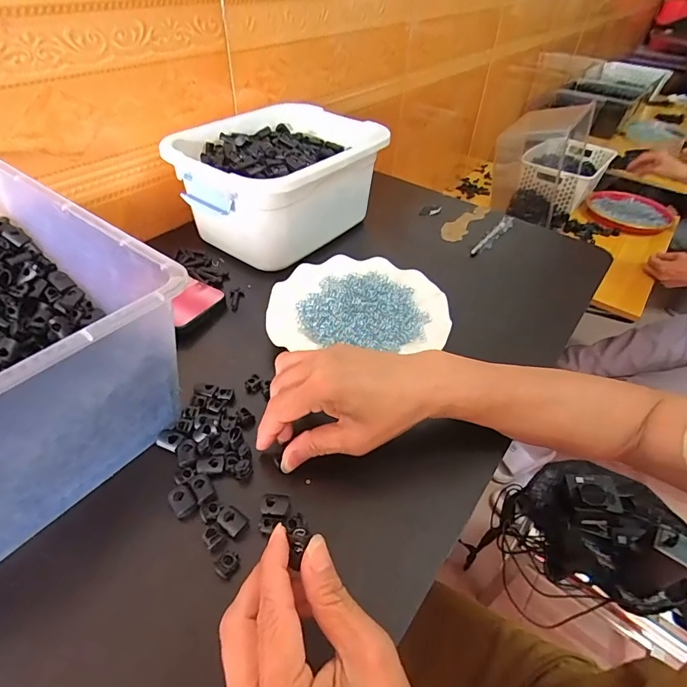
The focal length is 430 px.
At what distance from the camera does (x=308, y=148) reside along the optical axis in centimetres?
56.5

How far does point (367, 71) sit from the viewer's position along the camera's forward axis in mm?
735

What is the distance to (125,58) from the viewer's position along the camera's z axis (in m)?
0.45

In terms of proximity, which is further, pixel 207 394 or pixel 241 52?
pixel 241 52

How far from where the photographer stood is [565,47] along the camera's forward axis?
1709 millimetres

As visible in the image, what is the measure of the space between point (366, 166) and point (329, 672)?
50.4cm

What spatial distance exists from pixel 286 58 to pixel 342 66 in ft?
0.39

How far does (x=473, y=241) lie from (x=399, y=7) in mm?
461

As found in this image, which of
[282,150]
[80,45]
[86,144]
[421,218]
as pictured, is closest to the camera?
[80,45]

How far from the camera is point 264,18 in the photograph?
21.73 inches

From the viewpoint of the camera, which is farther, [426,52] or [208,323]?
[426,52]

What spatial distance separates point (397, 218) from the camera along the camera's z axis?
63.0cm

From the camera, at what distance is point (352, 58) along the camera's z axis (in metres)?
0.69

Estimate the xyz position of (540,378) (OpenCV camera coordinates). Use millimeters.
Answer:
(165, 30, 356)

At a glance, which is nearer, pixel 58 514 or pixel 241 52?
pixel 58 514

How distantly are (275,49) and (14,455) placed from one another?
59.0cm

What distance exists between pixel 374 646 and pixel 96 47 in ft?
1.82

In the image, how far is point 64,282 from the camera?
378 millimetres

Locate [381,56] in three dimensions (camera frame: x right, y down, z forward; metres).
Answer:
(0.066, -0.504, 0.747)

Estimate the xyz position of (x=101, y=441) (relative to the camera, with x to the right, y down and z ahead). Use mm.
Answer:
(-166, 68, 292)

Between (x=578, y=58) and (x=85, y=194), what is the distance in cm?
218.4

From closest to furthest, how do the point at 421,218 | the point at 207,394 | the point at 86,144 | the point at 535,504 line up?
1. the point at 207,394
2. the point at 86,144
3. the point at 421,218
4. the point at 535,504

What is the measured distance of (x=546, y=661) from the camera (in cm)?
42.7
